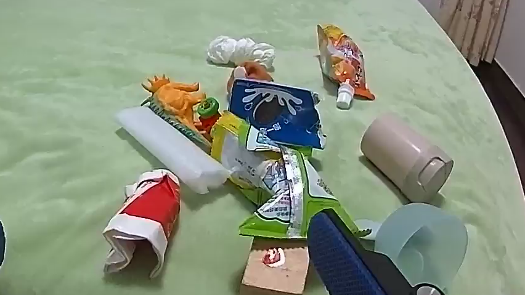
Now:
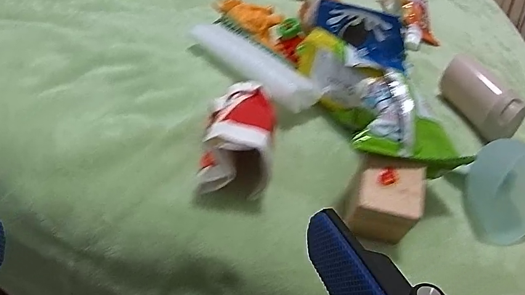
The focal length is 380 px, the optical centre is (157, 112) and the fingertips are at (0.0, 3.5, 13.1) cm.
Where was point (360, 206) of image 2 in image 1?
[244, 283]
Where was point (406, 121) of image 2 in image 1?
[295, 203]
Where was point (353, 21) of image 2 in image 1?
[266, 98]
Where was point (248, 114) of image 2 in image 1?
[145, 205]
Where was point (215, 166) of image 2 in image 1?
[116, 251]
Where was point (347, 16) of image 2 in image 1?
[260, 94]
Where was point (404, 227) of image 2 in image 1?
out of view
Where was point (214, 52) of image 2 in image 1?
[135, 137]
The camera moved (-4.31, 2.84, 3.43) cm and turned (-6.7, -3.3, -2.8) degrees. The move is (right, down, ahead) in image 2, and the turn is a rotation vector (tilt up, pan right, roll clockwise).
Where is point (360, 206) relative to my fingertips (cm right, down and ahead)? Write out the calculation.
In image 1: (244, 283)
Lens distortion: too large to triangulate
Depth ≈ 15.7 cm
Right of the camera ≈ 9.6 cm
Down from the camera ≈ 4.4 cm
Offset = (right, down, depth) - fingertips = (9.6, 4.4, 15.7) - (0.0, 3.5, 13.1) = (9.6, 0.9, 2.6) cm
If I closed now, would that point be between the fingertips? no
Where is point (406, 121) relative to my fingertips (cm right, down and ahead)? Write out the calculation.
In image 1: (295, 203)
Lens distortion: too large to triangulate
Depth ≈ 17.2 cm
Right of the camera ≈ 13.3 cm
Down from the camera ≈ 0.5 cm
Offset = (right, down, depth) - fingertips = (13.3, 0.5, 17.2) - (0.0, 3.5, 13.1) = (13.3, -3.0, 4.1) cm
If I closed now, would that point be between the fingertips? no
